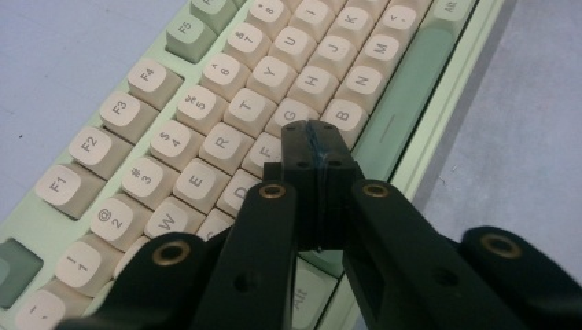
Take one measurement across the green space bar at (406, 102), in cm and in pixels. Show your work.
Real size ≈ 1.7 cm
Endpoints: (385, 92), (422, 111)
Size in pixels = sqrt((422 - 385)^2 + (111 - 92)^2) = 42 px
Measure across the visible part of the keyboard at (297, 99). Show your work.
Real size ≈ 22.0 cm
Endpoints: (23, 200), (488, 30)
Size in pixels = sqrt((488 - 23)^2 + (200 - 30)^2) = 495 px
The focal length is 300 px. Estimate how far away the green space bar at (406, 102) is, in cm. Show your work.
Depth = focal length * real size / size in pixels = 300 * 1.7 / 42 = 12.1 cm
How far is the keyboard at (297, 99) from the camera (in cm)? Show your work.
Depth = focal length * real size / size in pixels = 300 * 22.0 / 495 = 13.3 cm
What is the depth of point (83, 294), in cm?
10.7
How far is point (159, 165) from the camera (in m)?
0.118
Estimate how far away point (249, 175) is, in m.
0.117
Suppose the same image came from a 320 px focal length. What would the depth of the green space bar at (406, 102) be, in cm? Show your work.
Depth = focal length * real size / size in pixels = 320 * 1.7 / 42 = 13.0 cm
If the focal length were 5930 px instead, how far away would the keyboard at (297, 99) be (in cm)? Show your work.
Depth = focal length * real size / size in pixels = 5930 * 22.0 / 495 = 263.6 cm
